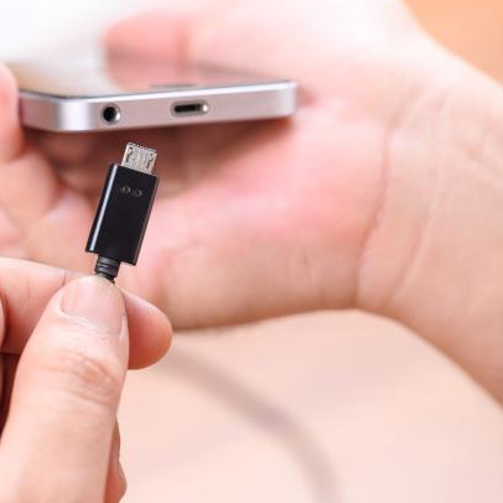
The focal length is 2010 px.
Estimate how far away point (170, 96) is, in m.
0.533
